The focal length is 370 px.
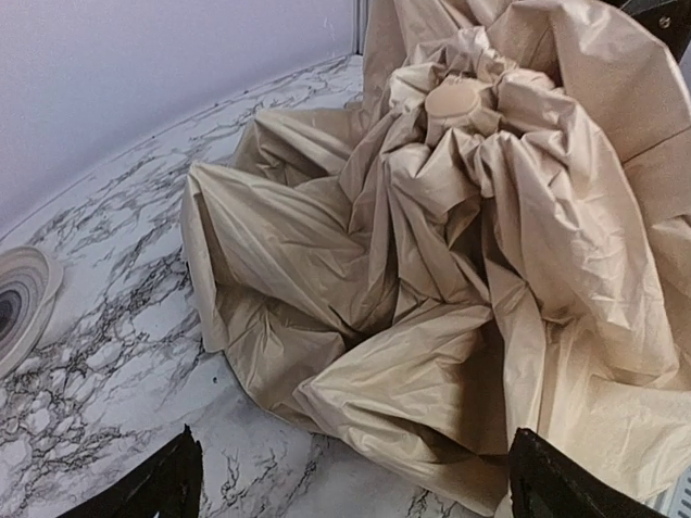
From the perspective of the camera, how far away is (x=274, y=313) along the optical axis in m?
0.295

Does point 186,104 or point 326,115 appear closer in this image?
point 326,115

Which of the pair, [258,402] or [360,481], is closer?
[360,481]

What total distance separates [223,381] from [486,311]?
0.652ft

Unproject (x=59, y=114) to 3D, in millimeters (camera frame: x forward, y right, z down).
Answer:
(409, -433, -220)

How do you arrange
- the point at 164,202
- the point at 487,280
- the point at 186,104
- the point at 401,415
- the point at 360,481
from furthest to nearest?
the point at 186,104 > the point at 164,202 > the point at 360,481 > the point at 487,280 > the point at 401,415

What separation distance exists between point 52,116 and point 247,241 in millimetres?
467

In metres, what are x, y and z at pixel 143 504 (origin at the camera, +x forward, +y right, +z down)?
(0.061, -0.046, 0.055)

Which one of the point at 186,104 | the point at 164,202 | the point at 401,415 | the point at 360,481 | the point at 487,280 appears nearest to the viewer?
the point at 401,415

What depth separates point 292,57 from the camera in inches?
27.55

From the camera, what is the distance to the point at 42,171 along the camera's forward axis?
0.428 metres

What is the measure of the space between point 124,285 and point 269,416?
20.8 cm

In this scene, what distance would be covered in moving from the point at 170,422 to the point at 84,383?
0.099 meters

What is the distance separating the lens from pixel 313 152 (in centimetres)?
24.1

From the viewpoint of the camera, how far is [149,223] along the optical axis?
38.7 centimetres

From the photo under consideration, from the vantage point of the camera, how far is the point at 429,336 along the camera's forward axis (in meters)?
0.181

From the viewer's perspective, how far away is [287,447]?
23.0 centimetres

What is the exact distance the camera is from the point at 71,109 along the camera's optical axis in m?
0.420

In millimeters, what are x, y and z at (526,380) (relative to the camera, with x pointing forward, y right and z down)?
(139, 78, 52)

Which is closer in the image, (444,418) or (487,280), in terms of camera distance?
(444,418)

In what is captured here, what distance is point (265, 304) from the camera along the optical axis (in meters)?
0.297

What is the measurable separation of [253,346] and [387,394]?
15.3 cm

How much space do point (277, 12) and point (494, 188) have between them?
2.260 feet
